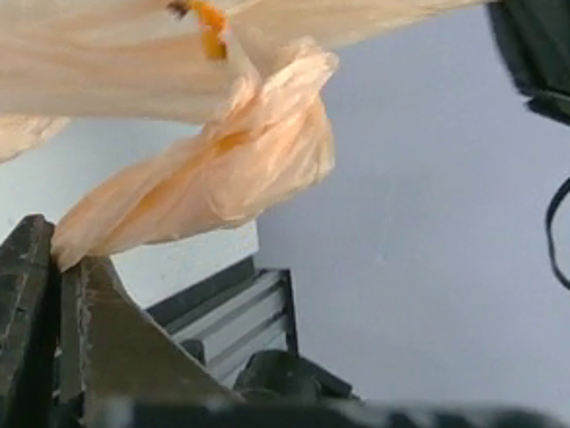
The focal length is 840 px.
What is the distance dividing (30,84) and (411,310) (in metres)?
0.733

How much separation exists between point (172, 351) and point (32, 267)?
0.033 m

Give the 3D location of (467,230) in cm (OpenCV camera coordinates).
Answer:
(16.3, 1.3, 84.3)

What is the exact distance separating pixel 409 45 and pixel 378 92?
0.172 feet

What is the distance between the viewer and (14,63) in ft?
0.568

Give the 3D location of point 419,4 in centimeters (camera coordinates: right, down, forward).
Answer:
(4.9, -7.9, 32.9)

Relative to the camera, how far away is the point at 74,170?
1.860 feet

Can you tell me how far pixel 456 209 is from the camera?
0.843 m

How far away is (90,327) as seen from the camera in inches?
3.67

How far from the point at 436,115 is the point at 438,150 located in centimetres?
3.3

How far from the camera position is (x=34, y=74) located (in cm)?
17.3

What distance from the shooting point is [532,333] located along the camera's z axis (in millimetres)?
842

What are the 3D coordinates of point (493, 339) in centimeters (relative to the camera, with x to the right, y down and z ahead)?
(18.5, 11.4, 85.6)

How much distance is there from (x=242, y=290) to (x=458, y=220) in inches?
8.31

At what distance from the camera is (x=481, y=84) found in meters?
0.815

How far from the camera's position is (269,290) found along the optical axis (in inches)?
34.83

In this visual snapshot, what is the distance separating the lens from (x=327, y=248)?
0.893 m

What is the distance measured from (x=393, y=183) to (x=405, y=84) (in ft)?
0.315
